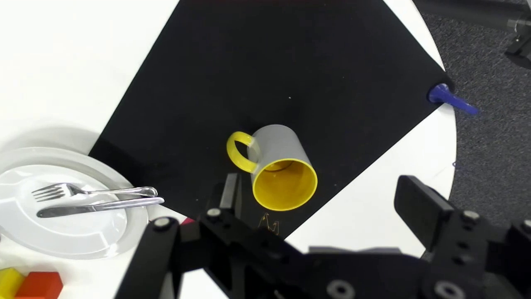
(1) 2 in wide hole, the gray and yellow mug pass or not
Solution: no
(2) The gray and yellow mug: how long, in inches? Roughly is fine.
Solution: 5
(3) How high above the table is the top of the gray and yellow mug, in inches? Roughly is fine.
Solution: 4
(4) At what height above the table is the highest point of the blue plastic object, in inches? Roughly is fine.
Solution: 1
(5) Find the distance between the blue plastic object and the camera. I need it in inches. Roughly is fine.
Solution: 16
